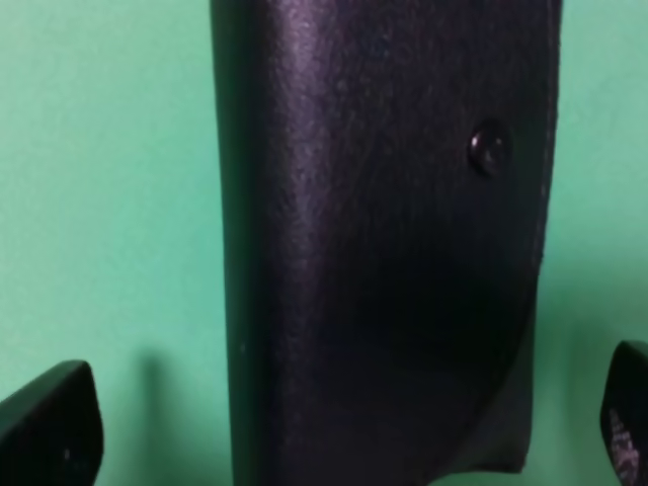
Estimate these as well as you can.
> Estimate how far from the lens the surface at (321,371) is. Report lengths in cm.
10.7 cm
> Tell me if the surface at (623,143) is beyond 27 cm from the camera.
No
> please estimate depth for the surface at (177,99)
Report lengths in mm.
139 mm
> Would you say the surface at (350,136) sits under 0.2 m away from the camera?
Yes
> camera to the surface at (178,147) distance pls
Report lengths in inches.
5.6 in
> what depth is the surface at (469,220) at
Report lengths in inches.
4.4 in
